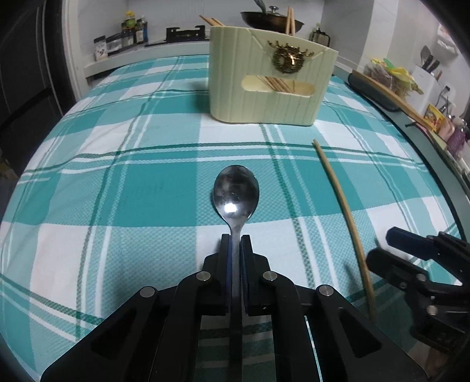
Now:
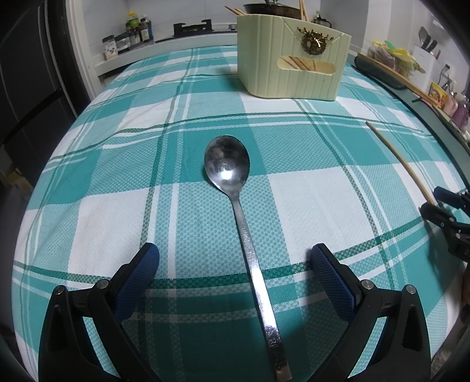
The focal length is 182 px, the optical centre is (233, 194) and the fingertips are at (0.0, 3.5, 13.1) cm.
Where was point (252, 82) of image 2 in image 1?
[215, 104]
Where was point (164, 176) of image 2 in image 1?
[101, 216]
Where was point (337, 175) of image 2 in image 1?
[283, 231]
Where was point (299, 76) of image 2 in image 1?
[268, 98]
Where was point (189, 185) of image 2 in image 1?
[119, 230]
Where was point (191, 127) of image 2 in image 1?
[137, 159]
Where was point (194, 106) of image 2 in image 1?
[149, 131]
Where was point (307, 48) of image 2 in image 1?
[279, 66]
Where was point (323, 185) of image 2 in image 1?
[260, 244]
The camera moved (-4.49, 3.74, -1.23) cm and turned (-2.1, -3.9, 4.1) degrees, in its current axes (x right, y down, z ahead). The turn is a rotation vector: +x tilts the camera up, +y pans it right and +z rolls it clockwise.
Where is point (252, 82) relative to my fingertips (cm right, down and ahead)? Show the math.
Match in image 1: (215, 104)
Lens distortion: too large to triangulate
Depth by eye ≈ 21.9 cm
Right of the camera ≈ 2.7 cm
Down from the camera ≈ -15.7 cm
Offset = (right, down, depth) − fingertips = (2.7, -15.7, 21.9) − (0.0, 3.5, 13.1) = (2.7, -19.2, 8.8) cm
Between the fingers? no
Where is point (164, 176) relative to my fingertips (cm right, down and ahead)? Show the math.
Match in image 1: (101, 216)
Lens distortion: too large to triangulate
Depth by eye ≈ 14.7 cm
Right of the camera ≈ -5.9 cm
Down from the camera ≈ -1.5 cm
Offset = (right, down, depth) − fingertips = (-5.9, -1.5, 14.7) − (0.0, 3.5, 13.1) = (-5.9, -5.0, 1.6) cm
Between the fingers? no
